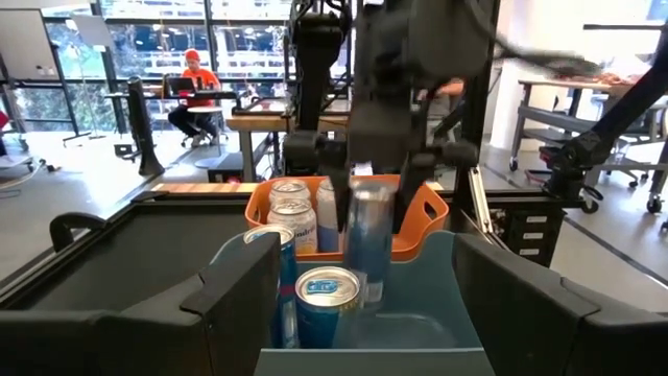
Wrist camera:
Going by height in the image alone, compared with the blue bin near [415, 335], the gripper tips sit higher.
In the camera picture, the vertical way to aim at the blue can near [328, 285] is down.
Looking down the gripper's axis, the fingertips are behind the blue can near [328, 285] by 5.4 inches.
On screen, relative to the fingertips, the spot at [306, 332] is lower.
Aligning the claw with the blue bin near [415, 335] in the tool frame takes 3.3 inches to the right and 9.6 inches down.
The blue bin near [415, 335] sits 15.9 inches from the camera.
